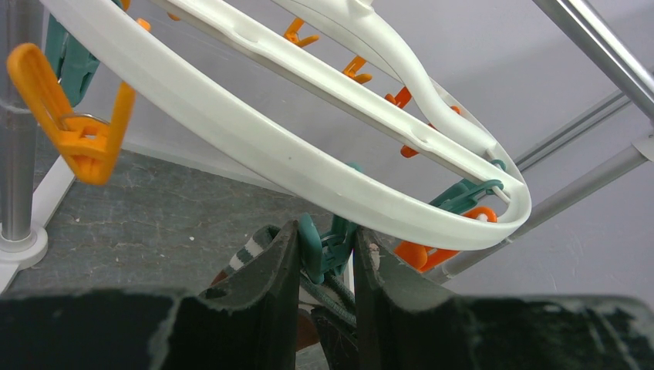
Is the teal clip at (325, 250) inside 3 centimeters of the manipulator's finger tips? yes
